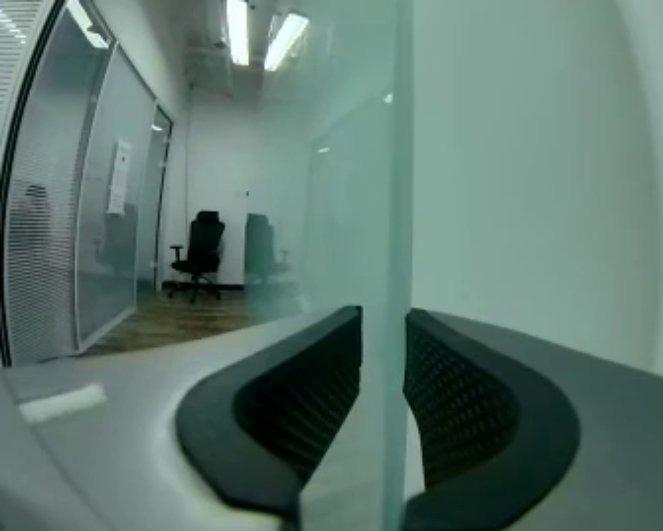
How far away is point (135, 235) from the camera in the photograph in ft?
9.09

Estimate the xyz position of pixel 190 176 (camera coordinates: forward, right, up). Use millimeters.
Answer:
(3720, -1877, 1058)

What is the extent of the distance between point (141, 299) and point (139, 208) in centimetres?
93.3

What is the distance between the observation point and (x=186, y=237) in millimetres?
3779

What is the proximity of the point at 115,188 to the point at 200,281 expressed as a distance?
1.77 metres

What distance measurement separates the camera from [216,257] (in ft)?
12.00

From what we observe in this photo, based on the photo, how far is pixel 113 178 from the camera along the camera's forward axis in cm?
213.5

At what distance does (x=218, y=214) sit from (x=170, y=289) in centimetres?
107.7

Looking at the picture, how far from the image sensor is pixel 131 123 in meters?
2.22

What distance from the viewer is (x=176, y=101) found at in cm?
324.0

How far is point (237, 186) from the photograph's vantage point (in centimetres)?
388.1

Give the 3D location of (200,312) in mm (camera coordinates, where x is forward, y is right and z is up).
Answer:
(3091, -1314, -512)

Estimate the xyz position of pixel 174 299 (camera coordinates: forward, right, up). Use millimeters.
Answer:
(3430, -1774, -441)

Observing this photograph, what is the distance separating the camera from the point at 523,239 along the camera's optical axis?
0.26 meters

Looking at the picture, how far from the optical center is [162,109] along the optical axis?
292.5cm
